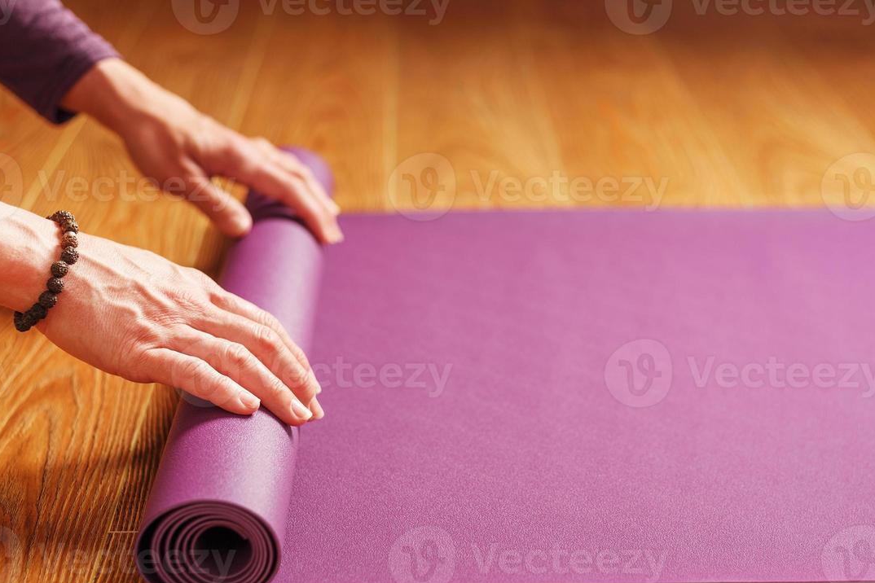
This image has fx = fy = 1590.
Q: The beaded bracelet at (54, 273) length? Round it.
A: 3 in
